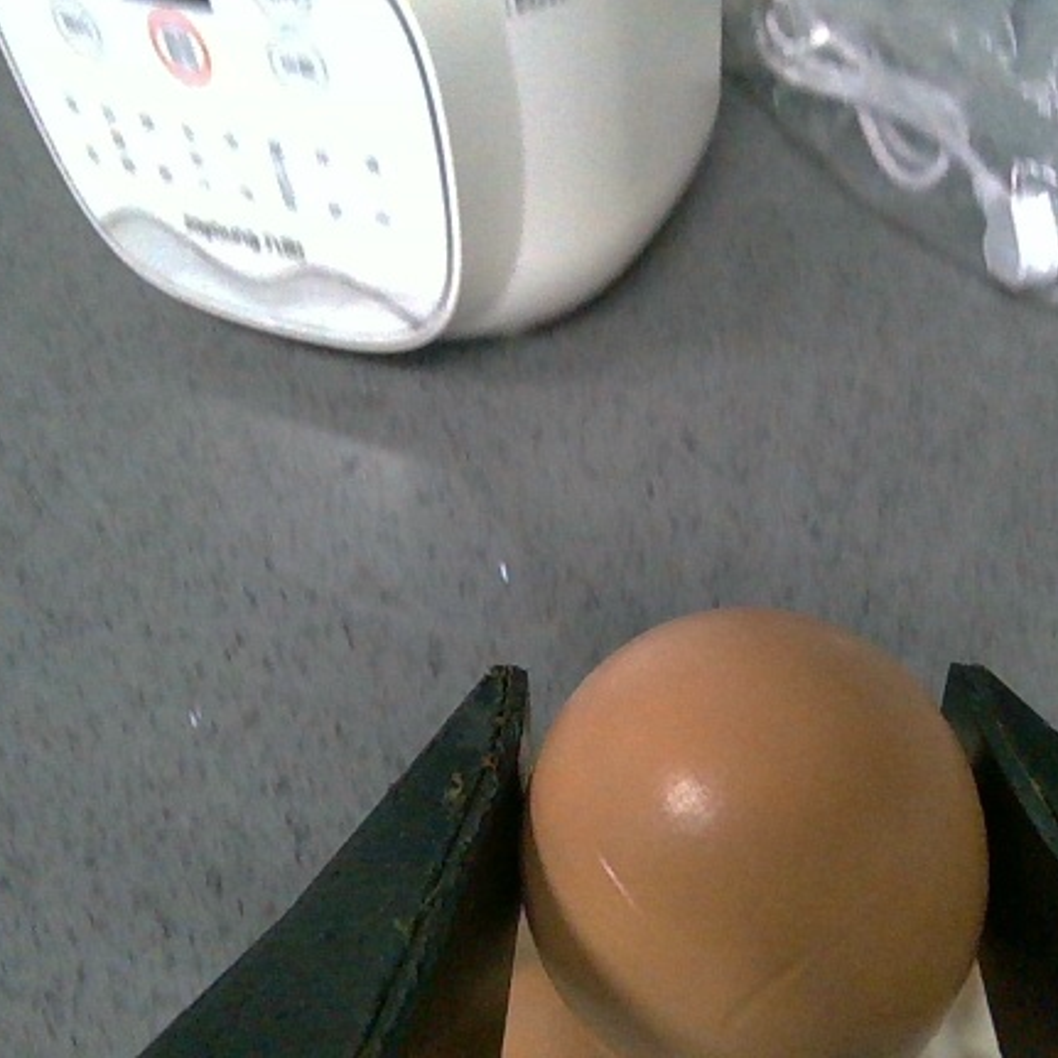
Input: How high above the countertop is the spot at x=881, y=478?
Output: About 0 millimeters.
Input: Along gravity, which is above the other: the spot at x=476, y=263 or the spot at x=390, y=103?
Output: The spot at x=390, y=103.
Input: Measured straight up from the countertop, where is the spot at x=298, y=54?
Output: About 118 millimeters.
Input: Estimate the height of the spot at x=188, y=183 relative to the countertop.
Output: About 73 millimeters.
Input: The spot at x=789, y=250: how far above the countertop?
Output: About 0 millimeters.
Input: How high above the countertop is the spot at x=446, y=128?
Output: About 103 millimeters.
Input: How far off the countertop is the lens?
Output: About 222 millimeters.
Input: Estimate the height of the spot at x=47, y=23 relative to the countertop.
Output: About 115 millimeters.
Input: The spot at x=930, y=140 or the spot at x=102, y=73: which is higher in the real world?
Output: The spot at x=102, y=73.
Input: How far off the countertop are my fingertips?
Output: About 133 millimeters.
